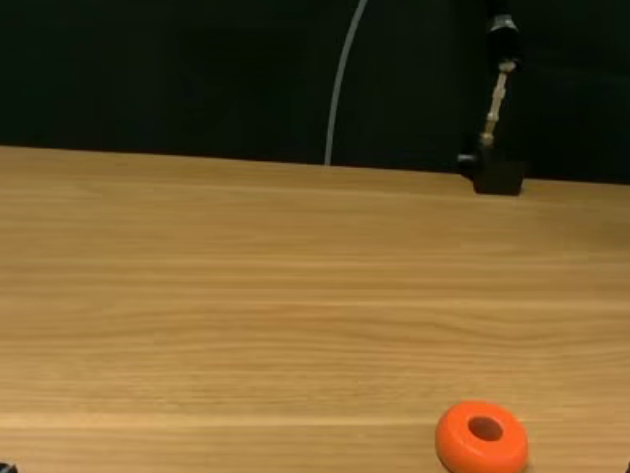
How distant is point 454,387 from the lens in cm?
34.5

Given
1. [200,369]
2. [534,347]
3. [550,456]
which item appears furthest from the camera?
[534,347]

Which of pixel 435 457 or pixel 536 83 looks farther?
pixel 536 83

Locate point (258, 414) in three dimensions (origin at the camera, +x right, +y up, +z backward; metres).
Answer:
(-0.028, -0.090, -0.309)

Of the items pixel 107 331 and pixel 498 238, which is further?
pixel 498 238

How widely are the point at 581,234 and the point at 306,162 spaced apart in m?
0.29

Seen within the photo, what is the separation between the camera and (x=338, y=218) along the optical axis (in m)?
0.52

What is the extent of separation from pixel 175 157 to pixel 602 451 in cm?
44.5

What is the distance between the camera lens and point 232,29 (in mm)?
621

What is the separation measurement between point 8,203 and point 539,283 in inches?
15.99

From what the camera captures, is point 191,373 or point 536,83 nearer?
point 191,373

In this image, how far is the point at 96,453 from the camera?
0.28 metres

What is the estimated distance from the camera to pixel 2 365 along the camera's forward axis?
0.32 metres

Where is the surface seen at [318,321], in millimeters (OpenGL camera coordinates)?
(2, -53, -388)

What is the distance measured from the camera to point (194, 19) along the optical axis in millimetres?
612

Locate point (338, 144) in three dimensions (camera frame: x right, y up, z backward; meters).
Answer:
(0.026, 0.101, -0.705)

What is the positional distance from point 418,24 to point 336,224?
0.897 ft

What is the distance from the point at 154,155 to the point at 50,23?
6.15 inches

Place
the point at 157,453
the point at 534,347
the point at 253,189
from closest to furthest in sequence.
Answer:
the point at 157,453
the point at 534,347
the point at 253,189

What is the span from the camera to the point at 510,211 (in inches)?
22.78

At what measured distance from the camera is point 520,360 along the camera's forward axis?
375 mm

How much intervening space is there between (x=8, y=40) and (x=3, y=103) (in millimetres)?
61

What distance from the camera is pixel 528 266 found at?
0.48 m
